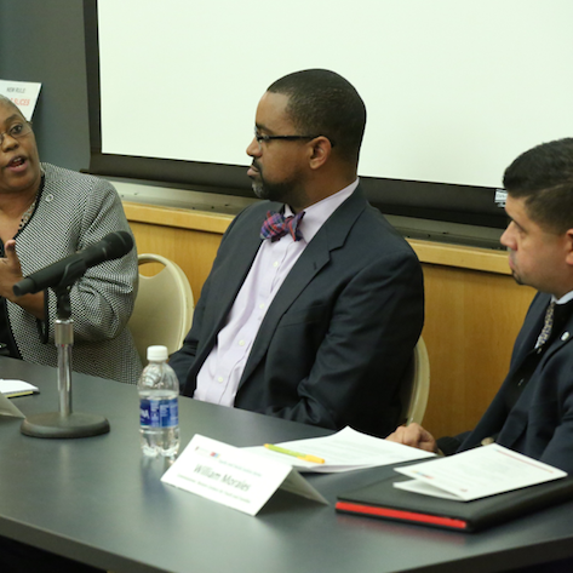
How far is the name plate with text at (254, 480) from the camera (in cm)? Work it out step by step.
Opposite edges: (183, 449), (327, 503)
Real span across the view ~ 21.4 cm
Span in the image = sqrt((327 - 183)**2 + (503 - 449)**2) = 154 px
Focal length ~ 2120 px
Depth = focal length * real span / span in the image = 2120 * 21.4 / 154 = 294.6 cm
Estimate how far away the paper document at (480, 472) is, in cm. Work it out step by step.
Opposite edges: (395, 485), (567, 475)
Real span across the view ~ 23.9 cm
Span in the image = sqrt((567 - 395)**2 + (485 - 475)**2) = 172 px
Depth = focal length * real span / span in the image = 2120 * 23.9 / 172 = 294.6 cm
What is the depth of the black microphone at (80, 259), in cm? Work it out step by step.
Opposite edges: (17, 296), (132, 237)
Real span across the view ~ 20.7 cm
Span in the image = sqrt((132 - 17)**2 + (296 - 237)**2) = 129 px
Depth = focal length * real span / span in the image = 2120 * 20.7 / 129 = 340.2 cm
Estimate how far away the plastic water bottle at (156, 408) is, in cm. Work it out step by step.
Opposite edges: (157, 345), (158, 456)
Real span across the view ~ 17.9 cm
Span in the image = sqrt((158 - 157)**2 + (456 - 345)**2) = 111 px
Depth = focal length * real span / span in the image = 2120 * 17.9 / 111 = 341.9 cm
